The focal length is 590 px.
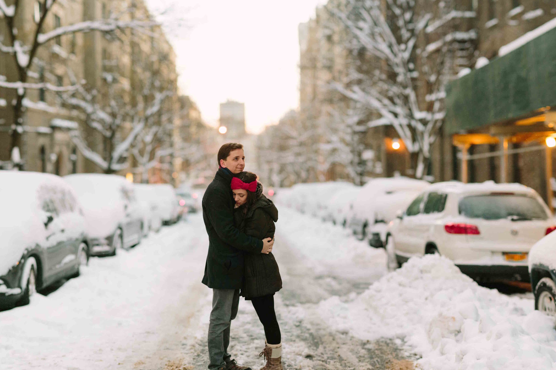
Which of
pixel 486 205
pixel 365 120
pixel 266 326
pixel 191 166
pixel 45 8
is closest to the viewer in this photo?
pixel 266 326

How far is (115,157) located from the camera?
29251 mm

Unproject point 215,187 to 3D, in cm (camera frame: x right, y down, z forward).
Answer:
(-50, 2, 469)

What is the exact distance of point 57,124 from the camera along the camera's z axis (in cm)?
3165

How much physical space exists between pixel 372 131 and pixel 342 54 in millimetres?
7755

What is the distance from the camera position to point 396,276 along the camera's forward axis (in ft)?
27.5

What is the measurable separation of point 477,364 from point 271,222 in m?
1.97

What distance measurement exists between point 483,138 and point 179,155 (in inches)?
1390

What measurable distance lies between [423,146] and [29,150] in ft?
64.3

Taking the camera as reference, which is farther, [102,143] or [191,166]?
[191,166]

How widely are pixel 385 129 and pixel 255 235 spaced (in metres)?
33.0

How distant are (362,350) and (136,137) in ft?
93.7

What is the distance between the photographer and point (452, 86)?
1763cm

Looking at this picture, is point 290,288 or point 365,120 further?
point 365,120

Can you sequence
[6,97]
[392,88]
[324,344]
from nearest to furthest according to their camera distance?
1. [324,344]
2. [392,88]
3. [6,97]

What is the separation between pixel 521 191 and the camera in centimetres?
953

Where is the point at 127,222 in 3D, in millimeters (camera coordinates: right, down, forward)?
(-3677, 924, 14262)

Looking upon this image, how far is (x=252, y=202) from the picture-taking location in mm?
4813

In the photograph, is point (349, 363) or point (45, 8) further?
point (45, 8)

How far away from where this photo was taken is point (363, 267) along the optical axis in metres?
12.4

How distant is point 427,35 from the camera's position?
28.4 metres

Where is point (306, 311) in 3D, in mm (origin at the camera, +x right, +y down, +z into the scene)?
(378, 1691, 7925)

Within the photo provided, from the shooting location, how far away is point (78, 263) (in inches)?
394
